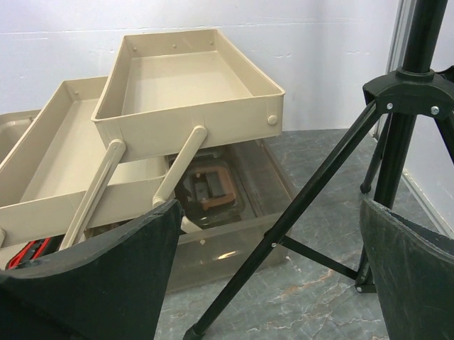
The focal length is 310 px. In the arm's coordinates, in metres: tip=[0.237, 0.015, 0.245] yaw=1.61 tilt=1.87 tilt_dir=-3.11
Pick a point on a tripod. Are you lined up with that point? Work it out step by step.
Tripod: at (412, 92)
Spot straight below the gripper: below the image
Error right in the image ≈ 0.100 m
Error up in the image ≈ 0.093 m
Image right, in the arm's axes = (cos(yaw), sin(yaw)) = (cos(1.61), sin(1.61)) = (-0.039, 0.999)
Image up, in the arm's axes = (-sin(yaw), cos(yaw)) = (-0.999, -0.039)
Move = error right × image right + error up × image up = 0.100 × (-0.039, 0.999) + 0.093 × (-0.999, -0.039) = (-0.097, 0.096) m
Target = tip + move = (0.237, 0.015) + (-0.097, 0.096) = (0.140, 0.111) m
Length of the move = √((-0.097)² + 0.096²) = 0.136 m
Lined up (within 0.02 m)? 0.136 ≥ 0.02, so no
